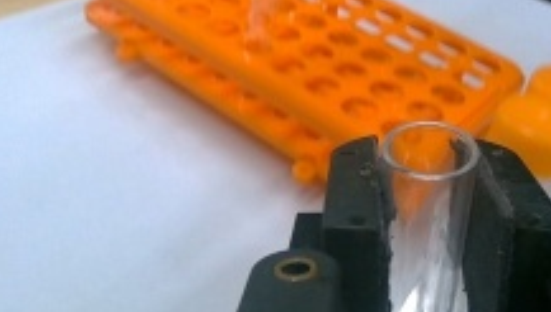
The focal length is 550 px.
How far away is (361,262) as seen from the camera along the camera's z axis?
79mm

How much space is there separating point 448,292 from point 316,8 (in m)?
0.251

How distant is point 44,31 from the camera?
1.225ft

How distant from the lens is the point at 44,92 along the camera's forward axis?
0.327 meters

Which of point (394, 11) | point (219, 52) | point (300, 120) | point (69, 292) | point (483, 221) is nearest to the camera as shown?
point (483, 221)

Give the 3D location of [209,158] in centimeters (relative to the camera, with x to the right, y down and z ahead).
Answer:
(-3.3, 0.2, 29.4)

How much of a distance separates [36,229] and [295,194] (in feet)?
0.377

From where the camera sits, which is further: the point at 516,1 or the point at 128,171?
the point at 516,1

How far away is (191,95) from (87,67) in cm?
6.5

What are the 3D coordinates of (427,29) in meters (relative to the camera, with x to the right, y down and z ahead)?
(0.090, -0.075, 0.318)

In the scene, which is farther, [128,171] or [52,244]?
[128,171]

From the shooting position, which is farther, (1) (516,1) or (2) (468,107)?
(1) (516,1)

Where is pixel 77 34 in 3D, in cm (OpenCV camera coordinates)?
(-12.2, -7.6, 37.3)

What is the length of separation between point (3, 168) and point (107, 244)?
0.070 meters

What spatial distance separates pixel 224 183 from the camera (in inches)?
11.03

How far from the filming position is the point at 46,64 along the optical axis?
0.347 meters

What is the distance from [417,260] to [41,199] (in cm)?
21.7

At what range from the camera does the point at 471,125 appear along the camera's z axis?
0.253m

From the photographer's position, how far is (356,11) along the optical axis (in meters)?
0.325

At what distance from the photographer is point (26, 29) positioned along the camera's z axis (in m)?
0.374

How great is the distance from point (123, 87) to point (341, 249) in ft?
0.909

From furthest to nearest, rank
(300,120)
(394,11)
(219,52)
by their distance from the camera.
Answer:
(394,11) → (219,52) → (300,120)

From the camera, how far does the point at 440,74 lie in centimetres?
28.0
